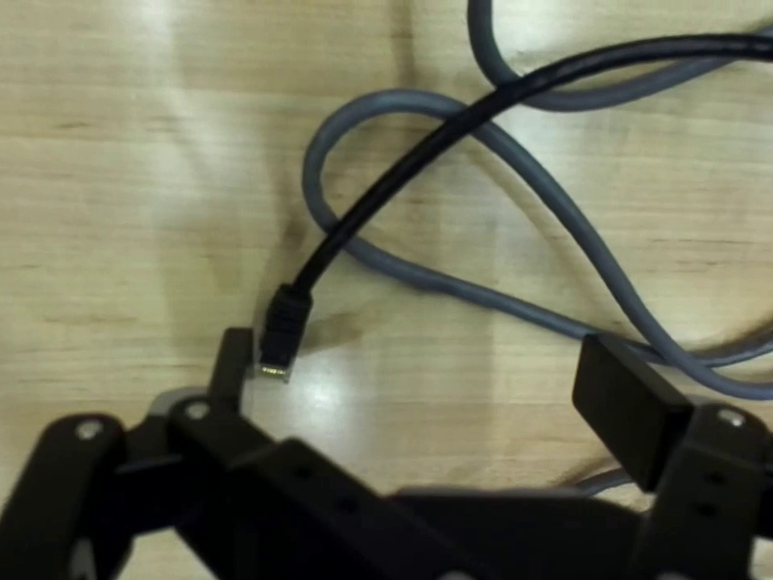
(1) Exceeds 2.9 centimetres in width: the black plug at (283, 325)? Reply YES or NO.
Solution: NO
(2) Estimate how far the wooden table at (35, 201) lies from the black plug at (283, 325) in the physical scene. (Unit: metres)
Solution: 0.08 metres
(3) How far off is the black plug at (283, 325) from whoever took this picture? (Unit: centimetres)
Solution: 18 centimetres
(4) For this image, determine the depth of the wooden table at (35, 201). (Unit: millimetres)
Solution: 171 millimetres
